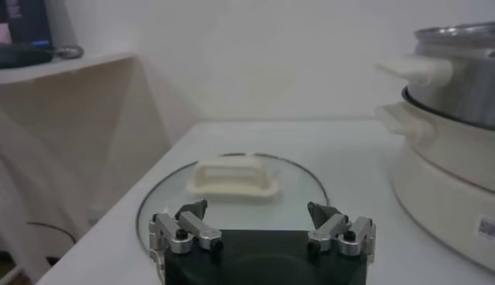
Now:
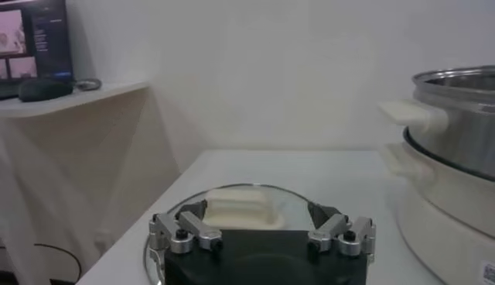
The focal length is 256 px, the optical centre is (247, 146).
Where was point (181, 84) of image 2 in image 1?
[169, 53]
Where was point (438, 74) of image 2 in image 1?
[441, 32]
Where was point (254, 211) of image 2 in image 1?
[248, 178]
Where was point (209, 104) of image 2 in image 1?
[200, 75]
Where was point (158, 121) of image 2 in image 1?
[147, 93]
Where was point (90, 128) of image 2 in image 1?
[76, 103]
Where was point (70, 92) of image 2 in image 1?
[50, 60]
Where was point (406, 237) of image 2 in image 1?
[401, 199]
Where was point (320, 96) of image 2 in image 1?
[315, 64]
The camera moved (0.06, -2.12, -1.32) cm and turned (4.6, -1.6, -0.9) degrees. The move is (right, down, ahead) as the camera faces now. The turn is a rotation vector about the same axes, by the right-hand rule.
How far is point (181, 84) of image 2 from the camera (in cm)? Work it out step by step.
Match in image 1: (169, 53)
Lens distortion: small
With the camera's turn undone = (169, 53) rotated by (-4.6, 1.6, 0.9) degrees = (180, 75)
Disparity in y = 75 - 84 = -9 px, too small to triangulate
Depth by eye: about 69.8 cm
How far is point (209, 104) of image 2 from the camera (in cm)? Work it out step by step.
Match in image 1: (200, 75)
Lens distortion: small
With the camera's turn undone = (200, 75) rotated by (-4.6, 1.6, 0.9) degrees = (209, 96)
Disparity in y = 96 - 104 = -8 px, too small to triangulate
Depth by eye: about 70.0 cm
